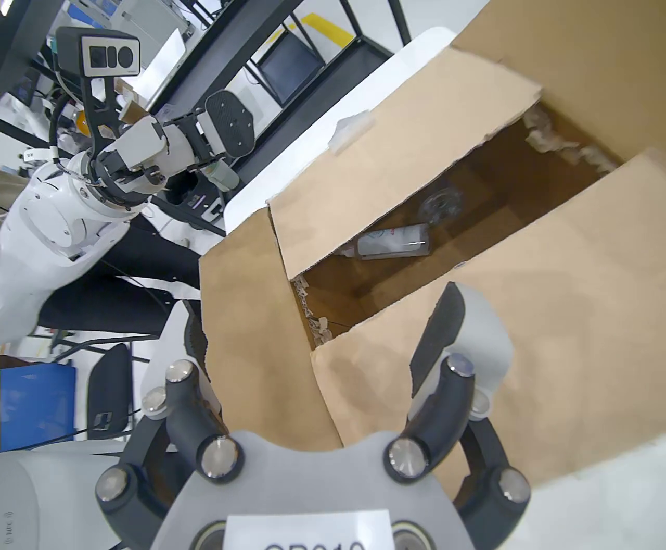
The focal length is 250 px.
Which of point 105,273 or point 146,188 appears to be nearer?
point 146,188

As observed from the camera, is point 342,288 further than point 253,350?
Yes

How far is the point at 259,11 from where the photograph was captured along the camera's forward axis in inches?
20.14

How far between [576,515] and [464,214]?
32.2 centimetres

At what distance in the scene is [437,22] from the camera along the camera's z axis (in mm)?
1188

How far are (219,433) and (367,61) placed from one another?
3.113ft

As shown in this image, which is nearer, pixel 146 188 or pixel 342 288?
pixel 146 188

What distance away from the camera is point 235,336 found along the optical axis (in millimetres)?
250

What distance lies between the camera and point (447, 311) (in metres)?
0.089

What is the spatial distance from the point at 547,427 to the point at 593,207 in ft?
0.397

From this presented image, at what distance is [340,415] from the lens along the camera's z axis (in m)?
0.175

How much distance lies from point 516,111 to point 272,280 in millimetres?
237

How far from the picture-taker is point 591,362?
11.5 centimetres

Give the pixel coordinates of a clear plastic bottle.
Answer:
(395, 243)

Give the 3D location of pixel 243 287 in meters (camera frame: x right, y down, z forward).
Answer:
(-0.087, 0.017, 0.266)

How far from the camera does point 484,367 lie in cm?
7.3

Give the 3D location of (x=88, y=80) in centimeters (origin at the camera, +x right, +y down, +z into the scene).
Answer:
(-20.0, -16.3, 19.2)

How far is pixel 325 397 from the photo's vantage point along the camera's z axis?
184mm
